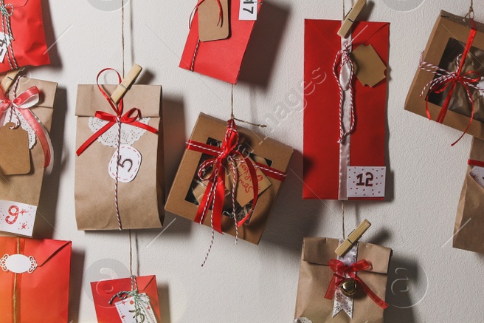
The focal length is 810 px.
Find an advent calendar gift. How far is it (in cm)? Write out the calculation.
Position in the image: (346, 111)
Endpoints: (344, 21), (344, 196)
Apparent span = 196 − 21 = 175 px
Physical span ≈ 20.6 cm
Distance from the camera = focal length × physical span / apparent span = 810 × 20.6 / 175 = 95.3 cm
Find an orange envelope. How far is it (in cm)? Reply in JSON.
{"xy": [18, 290], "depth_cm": 98.4}
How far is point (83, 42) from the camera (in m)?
0.988
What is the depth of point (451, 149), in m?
0.955
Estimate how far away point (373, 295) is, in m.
0.945
